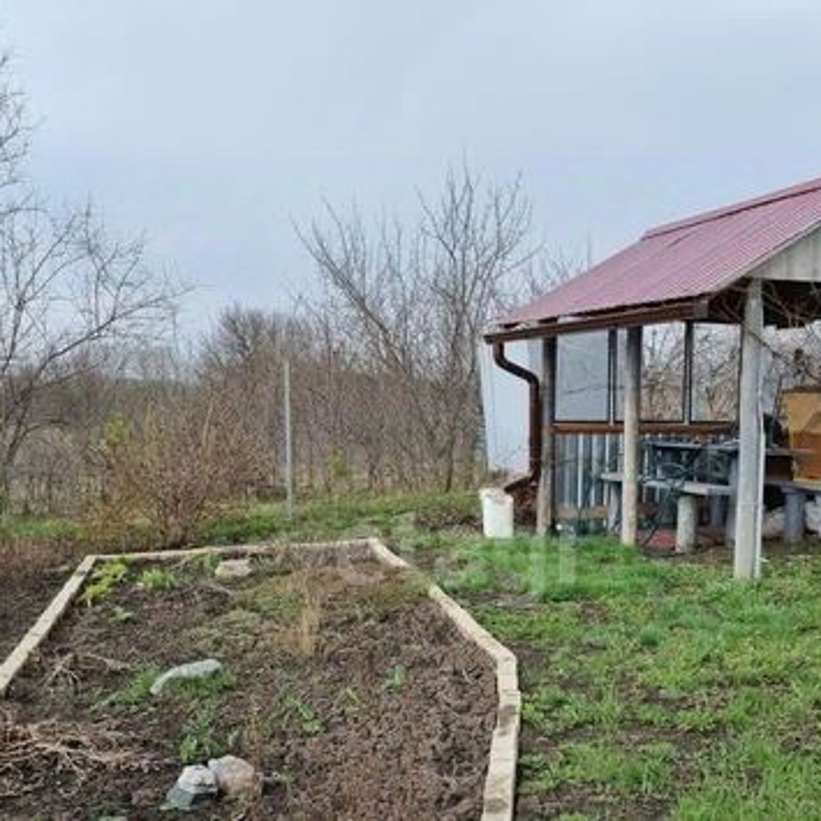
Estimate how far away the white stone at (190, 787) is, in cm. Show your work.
Edge pixels: (163, 806), (215, 775)
Actual size ~ 21.7 cm
Size in pixels = sqrt((215 - 163)**2 + (806 - 775)**2) = 61 px
Focal length ~ 880 px
Depth = focal length * actual size / size in pixels = 880 * 21.7 / 61 = 313.0 cm
